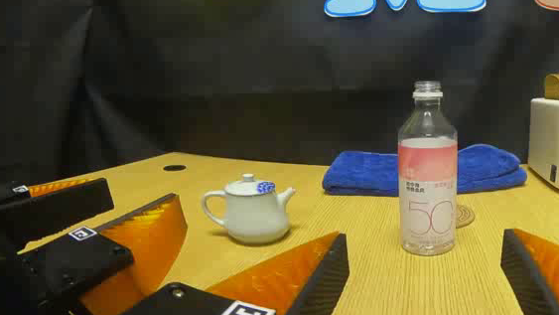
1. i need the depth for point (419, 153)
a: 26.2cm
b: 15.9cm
a
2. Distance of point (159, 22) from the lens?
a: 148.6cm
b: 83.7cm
b
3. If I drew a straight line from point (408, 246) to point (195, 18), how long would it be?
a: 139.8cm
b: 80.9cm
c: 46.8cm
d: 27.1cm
b
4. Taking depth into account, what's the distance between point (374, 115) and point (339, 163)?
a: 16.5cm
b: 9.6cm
a
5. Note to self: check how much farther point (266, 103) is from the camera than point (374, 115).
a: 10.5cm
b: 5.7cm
a
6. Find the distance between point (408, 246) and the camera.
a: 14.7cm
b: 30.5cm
b
